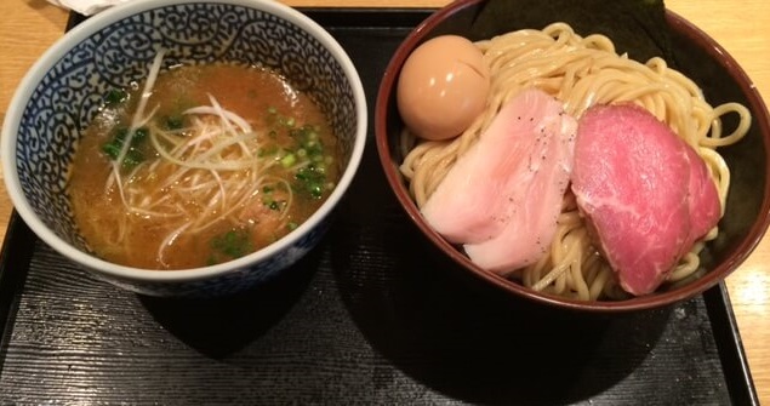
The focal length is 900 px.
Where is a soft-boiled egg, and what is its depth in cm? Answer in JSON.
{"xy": [443, 87], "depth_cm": 44.6}
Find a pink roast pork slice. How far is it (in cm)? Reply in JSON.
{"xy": [642, 192], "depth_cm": 43.4}
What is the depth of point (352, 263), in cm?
48.5
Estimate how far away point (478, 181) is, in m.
0.442
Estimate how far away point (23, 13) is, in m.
0.575
